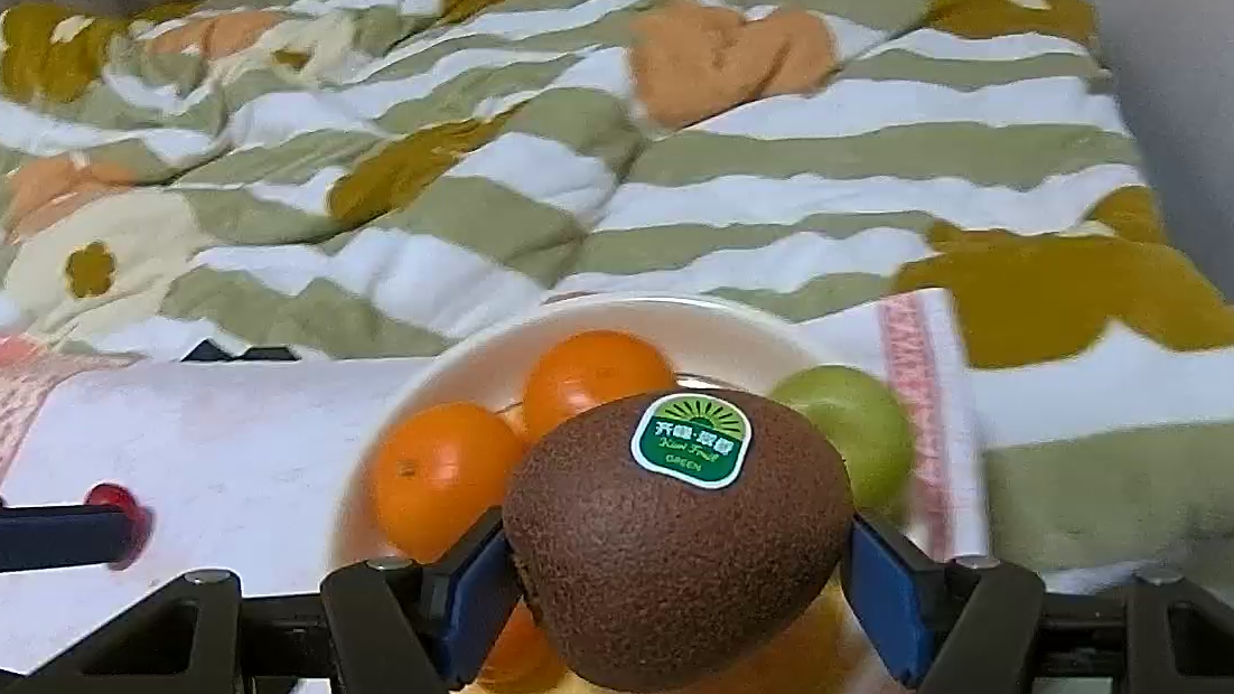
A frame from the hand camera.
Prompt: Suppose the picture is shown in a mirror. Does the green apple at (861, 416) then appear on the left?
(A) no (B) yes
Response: B

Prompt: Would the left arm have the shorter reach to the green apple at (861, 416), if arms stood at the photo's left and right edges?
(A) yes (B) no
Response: B

